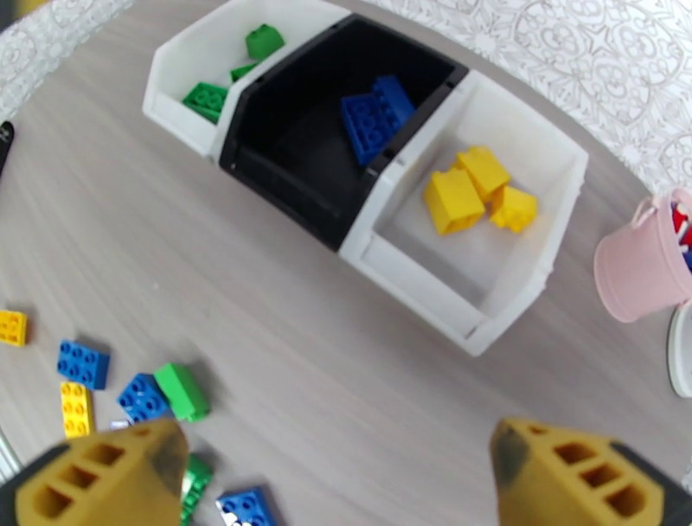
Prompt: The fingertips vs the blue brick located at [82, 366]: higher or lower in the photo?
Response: lower

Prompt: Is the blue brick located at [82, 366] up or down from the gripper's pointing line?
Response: down

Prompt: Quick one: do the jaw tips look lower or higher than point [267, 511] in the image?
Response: higher

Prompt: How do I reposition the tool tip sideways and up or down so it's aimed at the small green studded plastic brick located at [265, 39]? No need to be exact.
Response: left: 8 centimetres and up: 15 centimetres

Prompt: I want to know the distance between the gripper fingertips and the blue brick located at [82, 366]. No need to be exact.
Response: approximately 26 centimetres

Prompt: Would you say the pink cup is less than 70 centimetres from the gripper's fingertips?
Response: yes

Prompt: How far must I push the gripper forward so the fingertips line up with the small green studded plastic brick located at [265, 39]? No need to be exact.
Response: approximately 34 centimetres

